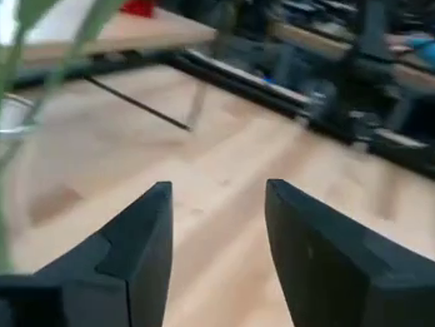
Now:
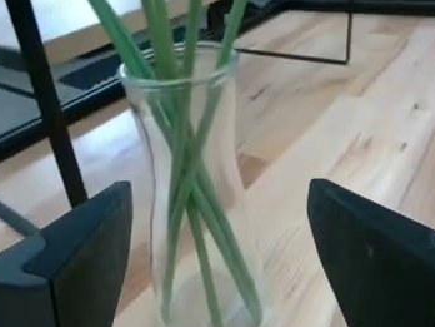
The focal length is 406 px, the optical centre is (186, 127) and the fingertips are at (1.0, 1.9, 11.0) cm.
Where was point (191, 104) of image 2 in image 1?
out of view
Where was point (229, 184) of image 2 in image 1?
[15, 218]
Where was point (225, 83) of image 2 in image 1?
[24, 140]
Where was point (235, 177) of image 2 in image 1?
[21, 213]
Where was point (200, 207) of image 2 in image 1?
out of view
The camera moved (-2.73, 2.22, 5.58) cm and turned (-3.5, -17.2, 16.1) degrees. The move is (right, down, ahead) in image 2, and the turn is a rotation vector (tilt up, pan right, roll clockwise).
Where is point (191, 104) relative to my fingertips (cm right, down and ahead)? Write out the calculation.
Match in image 1: out of view, so can't triangulate
Depth by eye ≈ 14.6 cm
Right of the camera = (x − centre x) × depth ÷ focal length = (191 − 186) × 14.6 ÷ 406 = 0.2 cm
Down from the camera = (y − centre y) × depth ÷ focal length = (104 − 127) × 14.6 ÷ 406 = -0.8 cm
From the fingertips = (right, down, depth) − fingertips = (0.2, -0.8, 14.6) − (1.0, 1.9, 11.0) = (-0.8, -2.7, 3.6) cm
Between the fingers? no
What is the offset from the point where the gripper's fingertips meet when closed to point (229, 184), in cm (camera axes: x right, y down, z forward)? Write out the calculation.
Match in image 1: (15, 218)
Lens distortion: small
With the camera's turn undone = (15, 218) rotated by (3.5, 17.2, -16.1) degrees = (171, 211)
Shift in x = 171 − 229 = -58 px
Pixels from centre = 171 − 186 = -15 px
Depth = (focal length × move right − pixels from centre × move ahead) ÷ shift = (406 × (-2.73) − (-15) × 5.58) ÷ (-58) = (-1108.38 − (-83.7)) ÷ (-58) = -1024.68 ÷ (-58) = 17.7 cm
Right of the camera = (x − centre x) × depth ÷ focal length = (229 − 186) × 17.7 ÷ 406 = 1.9 cm
Down from the camera = (y − centre y) × depth ÷ focal length = (184 − 127) × 17.7 ÷ 406 = 2.5 cm
From the fingertips = (right, down, depth) − fingertips = (1.9, 2.5, 17.7) − (1.0, 1.9, 11.0) = (0.9, 0.6, 6.7) cm
Between the fingers? no
